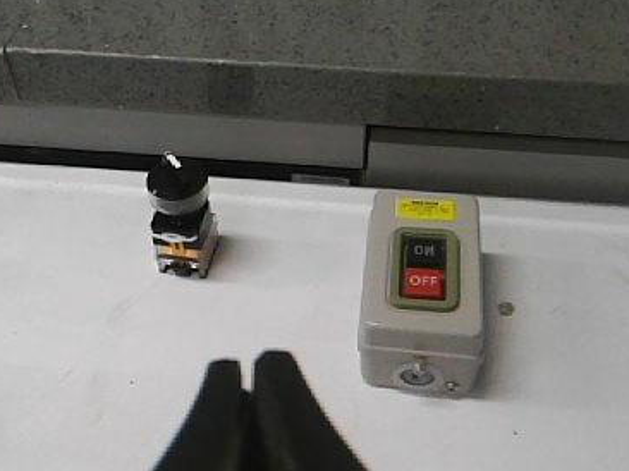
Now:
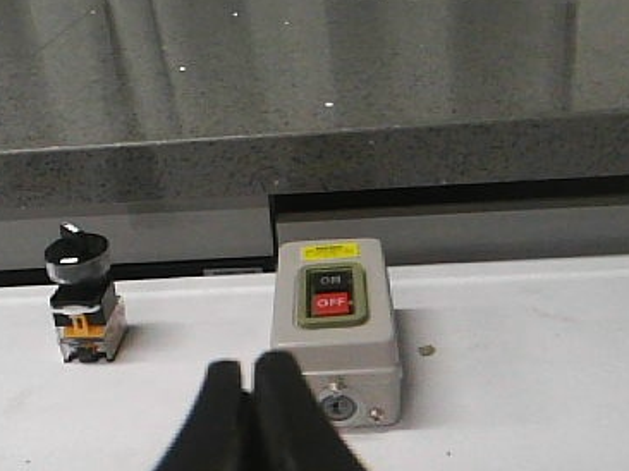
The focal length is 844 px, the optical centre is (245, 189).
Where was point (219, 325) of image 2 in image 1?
[307, 248]
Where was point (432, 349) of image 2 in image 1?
[511, 308]
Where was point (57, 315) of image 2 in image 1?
[156, 239]
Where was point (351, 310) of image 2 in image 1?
[442, 294]
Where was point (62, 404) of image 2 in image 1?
[159, 322]
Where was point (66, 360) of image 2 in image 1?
[161, 270]
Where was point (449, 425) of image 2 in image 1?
[519, 400]
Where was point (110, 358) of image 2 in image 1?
[203, 274]
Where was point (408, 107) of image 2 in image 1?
[527, 45]
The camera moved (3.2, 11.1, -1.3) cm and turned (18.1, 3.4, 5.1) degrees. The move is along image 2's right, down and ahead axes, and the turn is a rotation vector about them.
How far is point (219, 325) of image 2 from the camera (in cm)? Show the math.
In image 1: (307, 248)
Lens distortion: small
Corrected for the turn = (307, 248) rotated by (-18.1, -3.4, -5.1) degrees = (277, 527)
Parallax in y = 527 - 325 = 202 px
Pixels from centre = 527 - 189 = 338 px
Depth = (focal length · move down - pixels from centre · move ahead) / parallax = (844 · 11.1 - 338 · (-1.3)) / 202 = (9368.4 - (-439.4)) / 202 = 9807.8 / 202 = 48.6 cm
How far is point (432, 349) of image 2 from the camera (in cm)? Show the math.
In image 1: (511, 308)
Lens distortion: small
Corrected for the turn = (511, 308) rotated by (-18.1, -3.4, -5.1) degrees = (502, 572)
Parallax in y = 572 - 349 = 223 px
Pixels from centre = 572 - 189 = 383 px
Depth = (focal length · move down - pixels from centre · move ahead) / parallax = (844 · 11.1 - 383 · (-1.3)) / 223 = (9368.4 - (-497.9)) / 223 = 9866.3 / 223 = 44.2 cm
